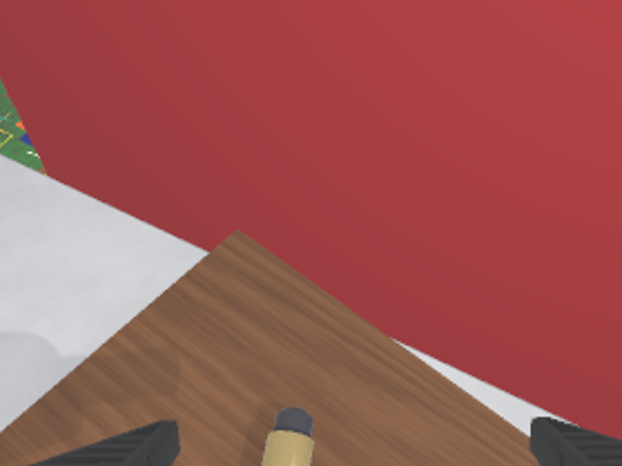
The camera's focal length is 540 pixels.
In camera coordinates, the plug at (290, 440) has a depth of 24.2 centimetres.
The scene depth at the surface at (389, 315) is 92.6 centimetres.
The depth of the surface at (603, 65) exceeds that of the surface at (27, 170) by 13.5 centimetres.
As far as I can tell, the surface at (264, 21) is 64.6 centimetres from the camera.
Of the surface at (337, 130) and the surface at (52, 208), the one with the larger depth is the surface at (337, 130).
